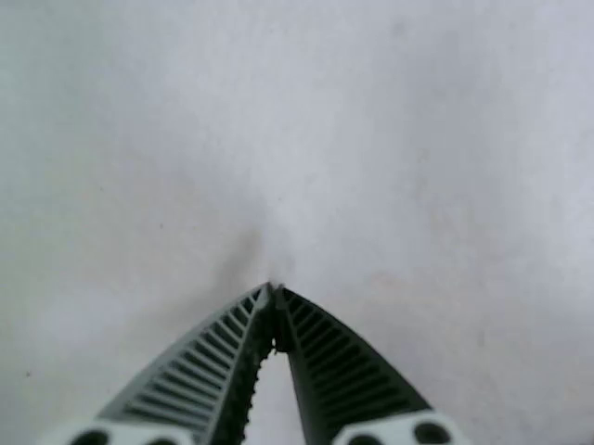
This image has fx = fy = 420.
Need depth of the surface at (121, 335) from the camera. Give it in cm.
13.7cm
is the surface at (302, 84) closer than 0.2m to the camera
yes
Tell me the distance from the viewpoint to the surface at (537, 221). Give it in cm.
13.5cm
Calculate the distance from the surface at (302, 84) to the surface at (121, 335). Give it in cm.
9.8cm
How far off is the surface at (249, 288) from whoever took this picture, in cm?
13.5cm
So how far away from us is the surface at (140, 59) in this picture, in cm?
12.8cm
